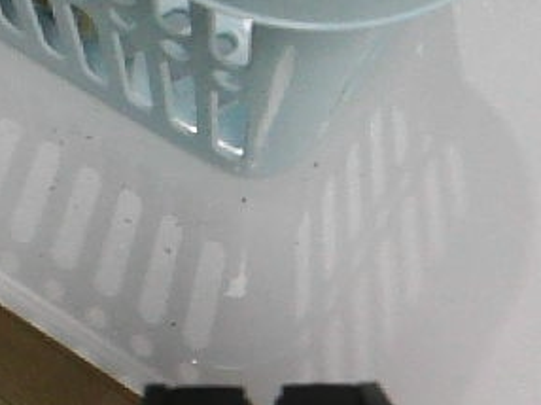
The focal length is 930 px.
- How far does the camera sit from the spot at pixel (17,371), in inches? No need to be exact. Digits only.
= 45
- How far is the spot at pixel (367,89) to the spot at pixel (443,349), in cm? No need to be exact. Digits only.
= 11
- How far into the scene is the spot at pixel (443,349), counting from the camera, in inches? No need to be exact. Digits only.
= 14
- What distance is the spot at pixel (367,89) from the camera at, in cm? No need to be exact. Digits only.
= 39
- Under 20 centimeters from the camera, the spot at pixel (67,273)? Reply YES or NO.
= NO
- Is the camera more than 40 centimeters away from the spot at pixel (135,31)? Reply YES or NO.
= NO
